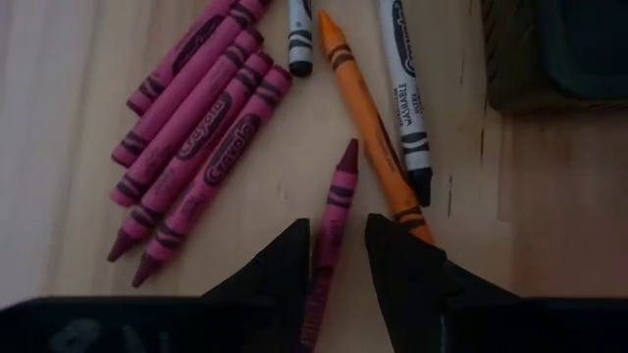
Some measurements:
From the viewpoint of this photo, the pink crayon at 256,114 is 11 centimeters away.
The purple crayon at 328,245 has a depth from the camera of 11 centimeters.
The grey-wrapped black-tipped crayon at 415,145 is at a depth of 10 centimeters.
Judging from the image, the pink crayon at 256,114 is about 9 centimeters long.
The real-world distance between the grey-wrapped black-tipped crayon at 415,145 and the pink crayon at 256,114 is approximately 6 centimeters.
